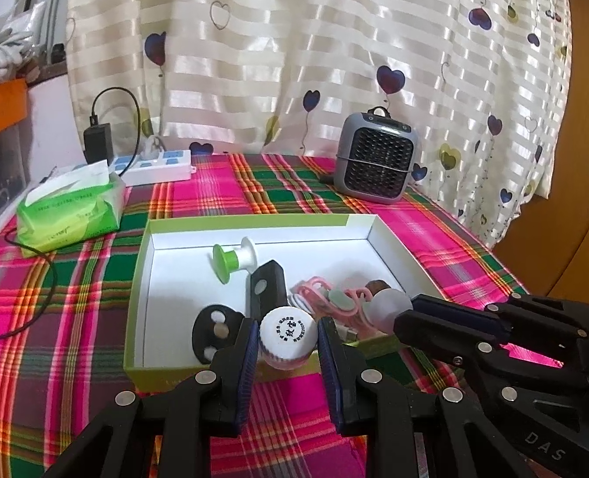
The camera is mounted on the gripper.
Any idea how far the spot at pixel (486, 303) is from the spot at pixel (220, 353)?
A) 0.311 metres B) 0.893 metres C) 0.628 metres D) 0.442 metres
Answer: A
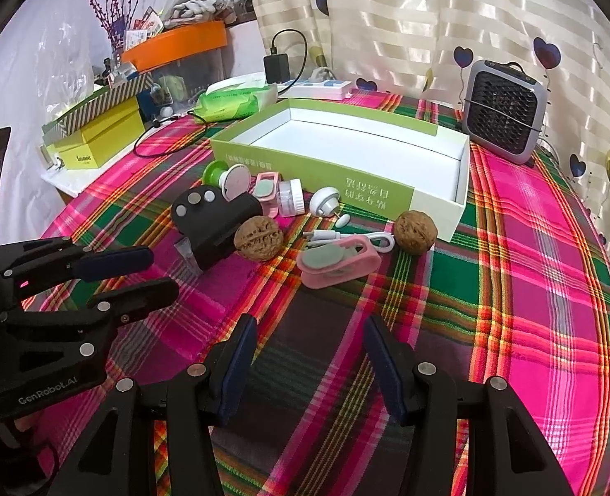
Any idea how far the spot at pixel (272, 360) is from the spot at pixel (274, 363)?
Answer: 0.002 metres
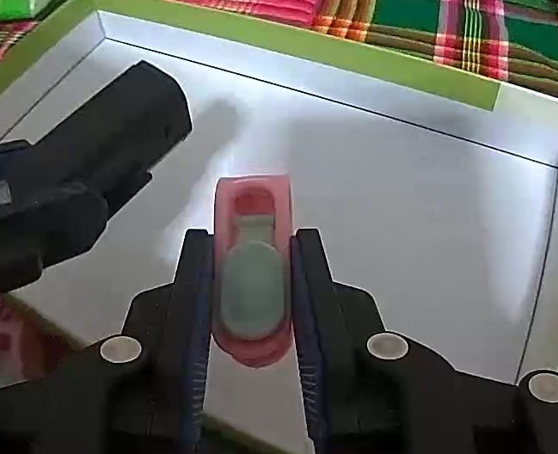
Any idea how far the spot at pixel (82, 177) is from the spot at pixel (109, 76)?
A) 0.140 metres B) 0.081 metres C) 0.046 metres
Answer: A
